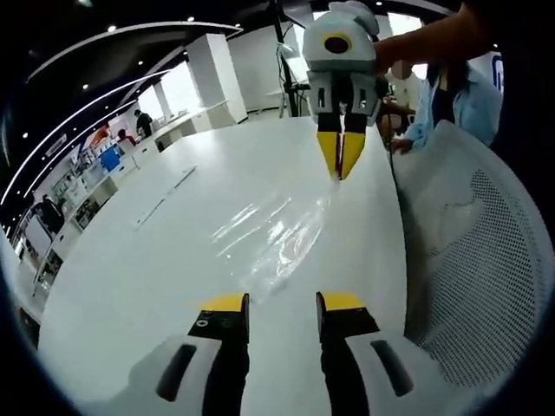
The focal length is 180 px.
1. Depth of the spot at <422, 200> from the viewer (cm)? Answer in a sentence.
Along the camera's viewing axis, the spot at <422, 200> is 23.4 cm out.
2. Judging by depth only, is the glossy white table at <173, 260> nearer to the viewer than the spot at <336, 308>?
No
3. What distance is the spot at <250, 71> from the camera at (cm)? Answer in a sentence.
From the viewpoint of this photo, the spot at <250, 71> is 349.2 cm away.
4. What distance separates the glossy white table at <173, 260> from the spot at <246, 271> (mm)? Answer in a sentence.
The segment joining the glossy white table at <173, 260> and the spot at <246, 271> has a length of 151 mm.
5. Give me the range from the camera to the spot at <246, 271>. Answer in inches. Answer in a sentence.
The camera is separated from the spot at <246, 271> by 9.5 in.
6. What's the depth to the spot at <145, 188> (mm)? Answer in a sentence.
The depth of the spot at <145, 188> is 585 mm.
